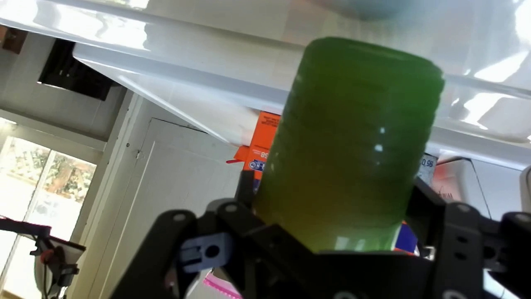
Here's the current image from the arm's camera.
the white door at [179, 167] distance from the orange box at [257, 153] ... 110.9 cm.
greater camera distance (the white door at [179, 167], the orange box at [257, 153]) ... The white door.
